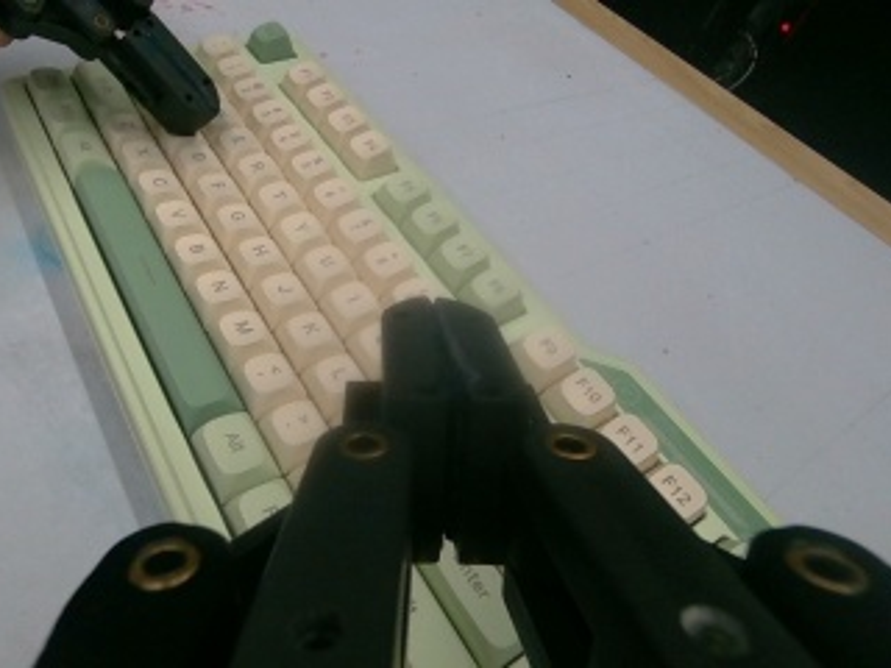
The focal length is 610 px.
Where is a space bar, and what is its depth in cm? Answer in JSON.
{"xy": [199, 385], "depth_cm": 17.7}
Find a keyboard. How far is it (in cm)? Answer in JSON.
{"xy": [246, 232], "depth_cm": 21.7}
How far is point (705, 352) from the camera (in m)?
0.267
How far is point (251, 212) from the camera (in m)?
0.224
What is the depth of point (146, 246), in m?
0.207
